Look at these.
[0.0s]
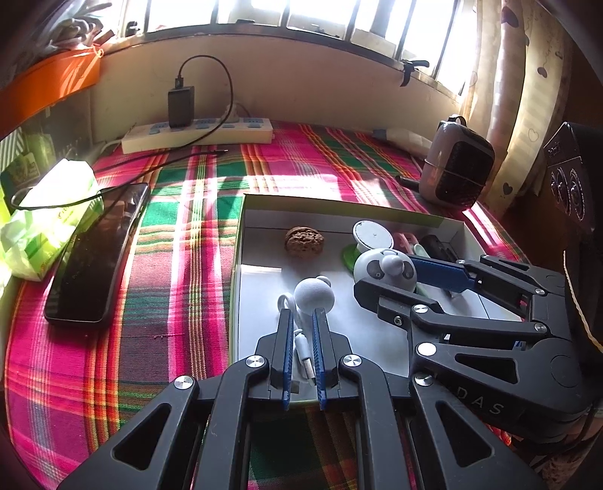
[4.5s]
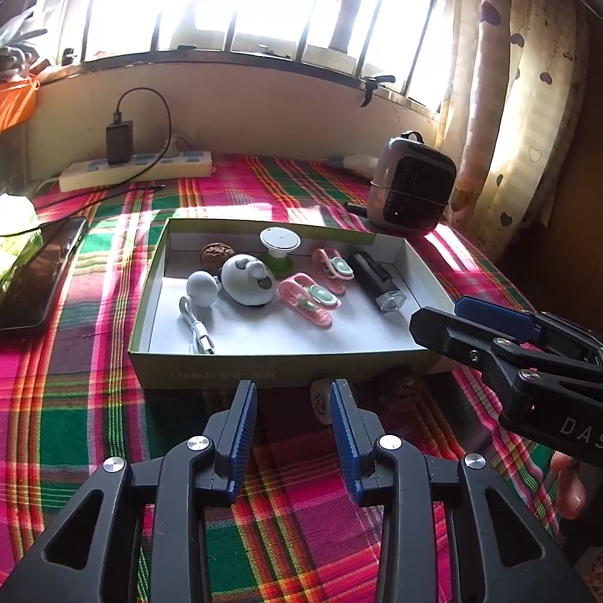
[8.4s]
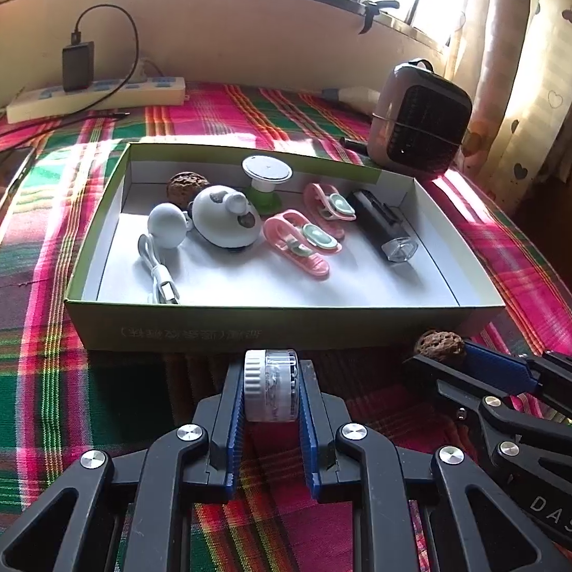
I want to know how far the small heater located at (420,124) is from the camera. 0.290 meters.
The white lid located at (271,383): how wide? 0.019 meters.
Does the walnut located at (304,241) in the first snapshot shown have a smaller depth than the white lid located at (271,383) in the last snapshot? No.
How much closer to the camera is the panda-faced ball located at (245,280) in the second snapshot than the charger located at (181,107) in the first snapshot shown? 0.058 meters.
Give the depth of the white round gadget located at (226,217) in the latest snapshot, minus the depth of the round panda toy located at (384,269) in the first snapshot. 0.047 meters.
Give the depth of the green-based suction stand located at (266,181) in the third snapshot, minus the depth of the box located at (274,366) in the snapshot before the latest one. 0.045 meters.
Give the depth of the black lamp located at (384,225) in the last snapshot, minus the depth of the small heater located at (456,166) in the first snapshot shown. -0.037 meters.
